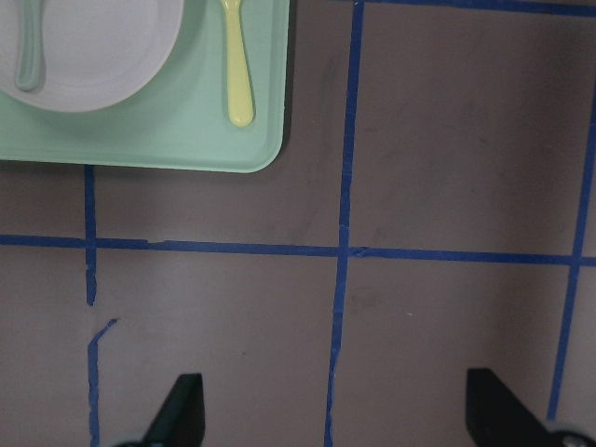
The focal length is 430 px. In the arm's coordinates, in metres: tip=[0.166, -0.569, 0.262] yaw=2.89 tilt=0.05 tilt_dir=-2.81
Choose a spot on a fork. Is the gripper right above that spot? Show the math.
Fork: pixel (240, 112)
Going straight down, the gripper lands at: (303, 263)
Error right in the image ≈ -0.056 m
Error up in the image ≈ 0.144 m
Image right, in the arm's axes = (cos(yaw), sin(yaw)) = (cos(2.89), sin(2.89)) = (-0.969, 0.249)
Image up, in the arm's axes = (-sin(yaw), cos(yaw)) = (-0.249, -0.969)
Move = error right × image right + error up × image up = -0.056 × (-0.969, 0.249) + 0.144 × (-0.249, -0.969) = (0.018, -0.153) m
Target = tip + move = (0.166, -0.569) + (0.018, -0.153) = (0.184, -0.722) m
Distance to move = √(0.018² + (-0.153)²) = 0.154 m
Lined up (within 0.02 m)? 0.154 ≥ 0.02, so no
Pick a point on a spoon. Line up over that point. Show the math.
Spoon: pixel (30, 51)
Going straight down, the gripper lands at: (303, 263)
Error right in the image ≈ -0.240 m
Error up in the image ≈ 0.200 m
Image right, in the arm's axes = (cos(yaw), sin(yaw)) = (cos(2.89), sin(2.89)) = (-0.969, 0.249)
Image up, in the arm's axes = (-sin(yaw), cos(yaw)) = (-0.249, -0.969)
Move = error right × image right + error up × image up = -0.240 × (-0.969, 0.249) + 0.200 × (-0.249, -0.969) = (0.183, -0.254) m
Target = tip + move = (0.166, -0.569) + (0.183, -0.254) = (0.349, -0.823) m
Distance to move = √(0.183² + (-0.254)²) = 0.313 m
Lined up before the move (within 0.02 m)? 0.313 ≥ 0.02, so no
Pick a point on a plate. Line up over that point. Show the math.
Plate: pixel (106, 47)
Going straight down, the gripper lands at: (303, 263)
Error right in the image ≈ -0.173 m
Error up in the image ≈ 0.203 m
Image right, in the arm's axes = (cos(yaw), sin(yaw)) = (cos(2.89), sin(2.89)) = (-0.969, 0.249)
Image up, in the arm's axes = (-sin(yaw), cos(yaw)) = (-0.249, -0.969)
Move = error right × image right + error up × image up = -0.173 × (-0.969, 0.249) + 0.203 × (-0.249, -0.969) = (0.117, -0.240) m
Target = tip + move = (0.166, -0.569) + (0.117, -0.240) = (0.283, -0.809) m
Distance to move = √(0.117² + (-0.240)²) = 0.267 m
Lined up before the move (within 0.02 m)? 0.267 ≥ 0.02, so no
